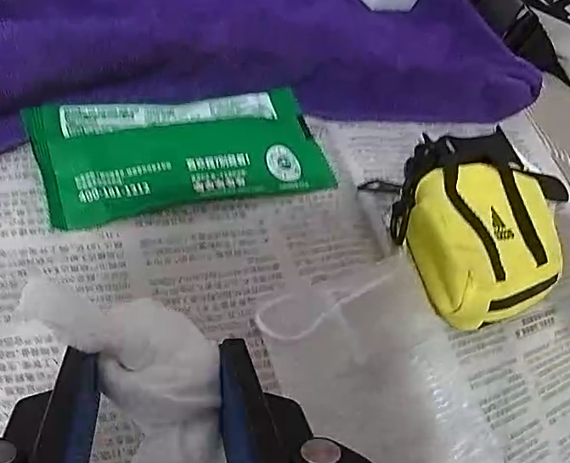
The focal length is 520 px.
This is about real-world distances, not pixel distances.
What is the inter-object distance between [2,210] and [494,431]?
0.217m

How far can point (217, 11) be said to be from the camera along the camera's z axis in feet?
0.877

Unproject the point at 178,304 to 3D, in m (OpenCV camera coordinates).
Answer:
(-0.036, 0.025, 0.174)

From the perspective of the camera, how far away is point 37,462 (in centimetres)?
6.9

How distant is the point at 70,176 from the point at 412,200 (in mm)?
144

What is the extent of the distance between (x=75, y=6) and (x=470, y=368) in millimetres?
251

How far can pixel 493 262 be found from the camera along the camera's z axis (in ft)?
0.714

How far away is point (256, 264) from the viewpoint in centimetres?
19.6

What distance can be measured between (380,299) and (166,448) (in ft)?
0.395

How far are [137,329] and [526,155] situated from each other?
303mm

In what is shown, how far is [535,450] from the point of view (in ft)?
0.678

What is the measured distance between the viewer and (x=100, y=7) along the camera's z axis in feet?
0.765

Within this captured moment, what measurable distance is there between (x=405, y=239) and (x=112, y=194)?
0.424ft

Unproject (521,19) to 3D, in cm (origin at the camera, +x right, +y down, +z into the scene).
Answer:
(22.8, -18.6, 42.0)

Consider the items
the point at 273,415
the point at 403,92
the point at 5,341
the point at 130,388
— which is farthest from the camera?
the point at 403,92

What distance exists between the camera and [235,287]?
0.616 feet

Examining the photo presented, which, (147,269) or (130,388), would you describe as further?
(147,269)

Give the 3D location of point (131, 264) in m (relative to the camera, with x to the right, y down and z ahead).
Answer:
(-0.053, 0.012, 0.175)

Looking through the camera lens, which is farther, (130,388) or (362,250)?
(362,250)

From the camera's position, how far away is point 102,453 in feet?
0.453

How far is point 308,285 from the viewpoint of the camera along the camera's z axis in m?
0.202

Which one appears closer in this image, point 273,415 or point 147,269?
point 273,415

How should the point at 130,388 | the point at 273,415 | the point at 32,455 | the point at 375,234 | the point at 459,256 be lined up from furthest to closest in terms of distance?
the point at 375,234, the point at 459,256, the point at 130,388, the point at 273,415, the point at 32,455
